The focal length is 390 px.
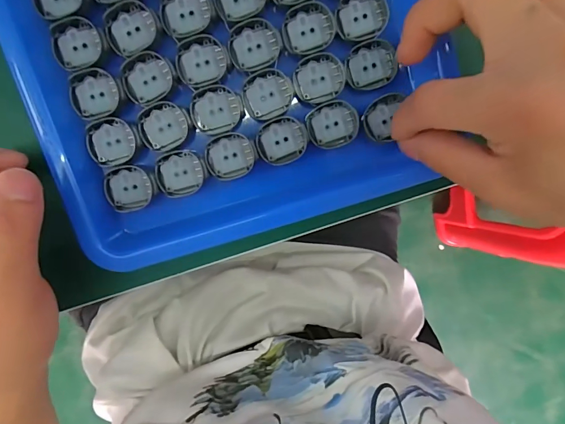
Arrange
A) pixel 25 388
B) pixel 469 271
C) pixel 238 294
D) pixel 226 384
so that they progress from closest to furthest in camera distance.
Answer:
pixel 25 388, pixel 226 384, pixel 238 294, pixel 469 271

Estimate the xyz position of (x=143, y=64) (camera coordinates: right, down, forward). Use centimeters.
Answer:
(-7.6, -8.0, 20.9)

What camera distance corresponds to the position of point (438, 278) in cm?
98.1

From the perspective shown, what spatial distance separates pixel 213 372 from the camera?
28.9cm

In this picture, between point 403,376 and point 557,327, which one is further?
point 557,327

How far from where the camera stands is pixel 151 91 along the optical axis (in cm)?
21.3

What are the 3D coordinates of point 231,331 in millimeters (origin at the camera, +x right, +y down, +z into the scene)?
(-43, 101, 327)

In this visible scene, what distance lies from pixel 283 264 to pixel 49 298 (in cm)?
22.0

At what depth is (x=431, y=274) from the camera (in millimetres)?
985

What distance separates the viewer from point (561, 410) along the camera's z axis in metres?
1.020

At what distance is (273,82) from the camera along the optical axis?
215 mm

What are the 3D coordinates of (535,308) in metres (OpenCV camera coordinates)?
(0.639, 0.243, 0.973)

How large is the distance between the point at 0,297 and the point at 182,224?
9.4 centimetres

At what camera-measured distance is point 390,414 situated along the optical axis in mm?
227

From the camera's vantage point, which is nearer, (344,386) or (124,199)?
(124,199)

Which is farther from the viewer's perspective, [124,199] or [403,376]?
[403,376]

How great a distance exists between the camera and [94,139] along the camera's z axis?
0.213 metres

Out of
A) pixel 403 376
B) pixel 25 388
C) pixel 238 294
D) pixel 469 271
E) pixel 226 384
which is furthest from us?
pixel 469 271

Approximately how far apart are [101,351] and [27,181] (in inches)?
9.38

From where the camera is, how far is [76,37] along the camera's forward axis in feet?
0.671

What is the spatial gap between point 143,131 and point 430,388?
0.232 meters

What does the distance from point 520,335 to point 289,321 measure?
0.899 meters

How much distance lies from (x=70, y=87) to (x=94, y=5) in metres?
0.044
